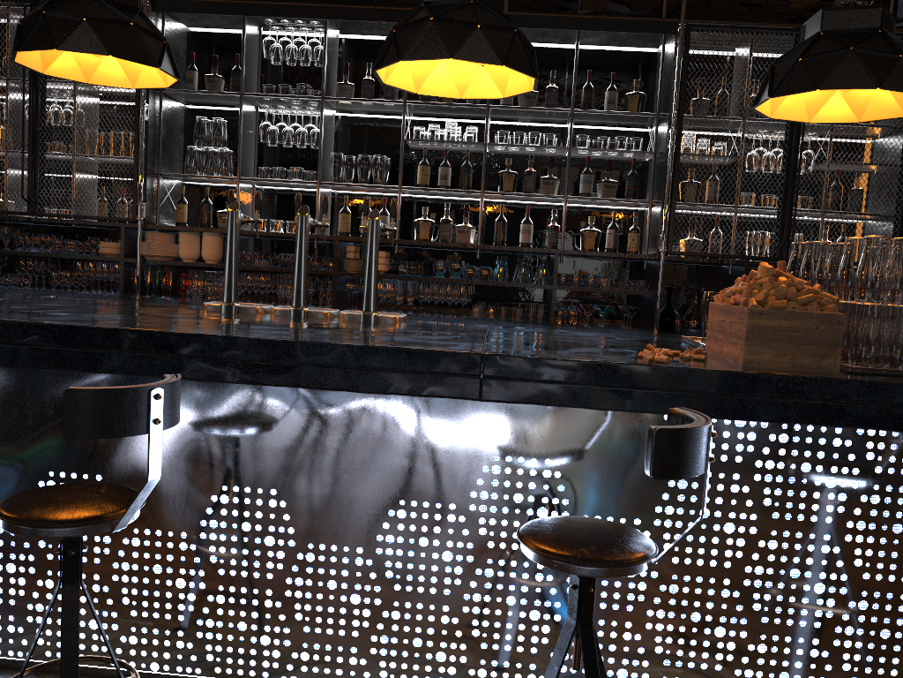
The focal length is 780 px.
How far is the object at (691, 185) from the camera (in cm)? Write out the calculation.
Edge pixels: (692, 168), (687, 202)
Physical size ≈ 23.9 cm
Apparent size = √((692 - 687)² + (202 - 168)²) = 34 px
Distance from the camera = focal length × physical size / apparent size = 780 × 23.9 / 34 = 548.3 cm
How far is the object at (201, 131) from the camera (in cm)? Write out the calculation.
Edge pixels: (201, 115), (201, 147)
Physical size ≈ 22.1 cm
Apparent size = 147 - 115 = 32 px
Distance from the camera = focal length × physical size / apparent size = 780 × 22.1 / 32 = 538.7 cm
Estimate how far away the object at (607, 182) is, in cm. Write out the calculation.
Edge pixels: (608, 159), (608, 198)
Physical size ≈ 26.9 cm
Apparent size = 198 - 159 = 39 px
Distance from the camera = focal length × physical size / apparent size = 780 × 26.9 / 39 = 538.0 cm
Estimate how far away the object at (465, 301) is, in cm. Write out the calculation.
Edge pixels: (467, 284), (464, 315)
Physical size ≈ 22.3 cm
Apparent size = √((467 - 464)² + (315 - 284)²) = 31 px
Distance from the camera = focal length × physical size / apparent size = 780 × 22.3 / 31 = 561.1 cm
